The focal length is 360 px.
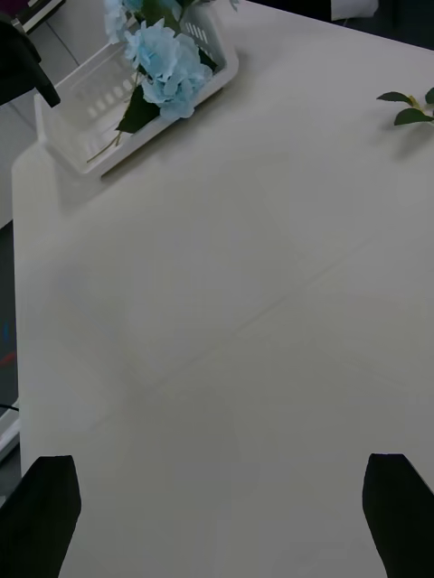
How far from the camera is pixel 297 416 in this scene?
0.310 meters

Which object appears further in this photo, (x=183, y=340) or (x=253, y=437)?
(x=183, y=340)

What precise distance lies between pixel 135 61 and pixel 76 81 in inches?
10.44

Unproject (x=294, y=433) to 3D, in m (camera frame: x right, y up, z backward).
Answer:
(0.070, -0.123, -0.303)

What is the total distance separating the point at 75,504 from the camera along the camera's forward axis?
4.09 inches

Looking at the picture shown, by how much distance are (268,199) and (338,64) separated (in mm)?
275

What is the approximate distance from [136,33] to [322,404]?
618 millimetres

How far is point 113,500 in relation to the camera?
1.129 feet

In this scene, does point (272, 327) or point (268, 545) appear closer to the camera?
point (268, 545)

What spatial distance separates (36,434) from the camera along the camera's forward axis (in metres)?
0.431

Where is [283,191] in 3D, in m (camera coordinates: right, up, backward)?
(0.092, 0.128, -0.457)

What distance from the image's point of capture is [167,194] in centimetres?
56.7

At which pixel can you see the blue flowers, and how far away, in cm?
(167, 59), 57.5 cm

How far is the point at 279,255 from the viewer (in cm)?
40.7

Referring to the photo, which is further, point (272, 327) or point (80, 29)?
point (80, 29)

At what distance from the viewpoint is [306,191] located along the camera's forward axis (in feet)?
1.443

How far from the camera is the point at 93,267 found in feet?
1.820

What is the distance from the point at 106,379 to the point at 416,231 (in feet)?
1.237
